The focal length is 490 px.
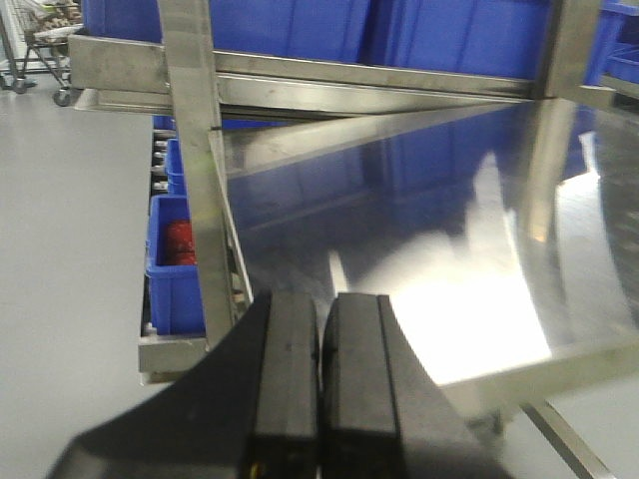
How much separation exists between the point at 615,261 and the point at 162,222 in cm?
90.6

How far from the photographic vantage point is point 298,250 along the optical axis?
0.413m

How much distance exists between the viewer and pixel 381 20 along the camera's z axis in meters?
0.863

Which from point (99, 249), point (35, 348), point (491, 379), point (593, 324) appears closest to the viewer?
point (491, 379)

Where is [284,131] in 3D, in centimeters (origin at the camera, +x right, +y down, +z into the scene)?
(-3.3, -12.4, 70.9)

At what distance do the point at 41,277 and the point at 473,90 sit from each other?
156.7 centimetres

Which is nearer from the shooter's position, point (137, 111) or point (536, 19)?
point (137, 111)

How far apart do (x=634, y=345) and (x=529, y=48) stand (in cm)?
68.6

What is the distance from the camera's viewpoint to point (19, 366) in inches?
53.93

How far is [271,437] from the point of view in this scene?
0.069 meters

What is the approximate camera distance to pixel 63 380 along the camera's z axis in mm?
1321

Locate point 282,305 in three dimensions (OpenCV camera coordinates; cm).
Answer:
(-0.5, 1.9, 10.7)

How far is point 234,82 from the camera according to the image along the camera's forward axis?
69.7cm

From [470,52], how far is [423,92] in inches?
5.14

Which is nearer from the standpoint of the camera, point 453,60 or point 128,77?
point 128,77

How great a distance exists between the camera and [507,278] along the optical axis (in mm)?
381

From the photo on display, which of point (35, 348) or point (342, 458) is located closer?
point (342, 458)

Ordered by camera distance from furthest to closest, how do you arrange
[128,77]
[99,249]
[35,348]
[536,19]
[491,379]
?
[99,249] > [35,348] > [536,19] > [128,77] > [491,379]

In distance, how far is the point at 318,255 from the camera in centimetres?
40.6

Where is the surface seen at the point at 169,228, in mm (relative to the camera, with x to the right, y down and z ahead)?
(-309, 23, 1113)

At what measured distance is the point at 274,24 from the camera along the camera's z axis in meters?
0.796

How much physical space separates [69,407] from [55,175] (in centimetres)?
167.8

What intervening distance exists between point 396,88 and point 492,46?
0.643 ft
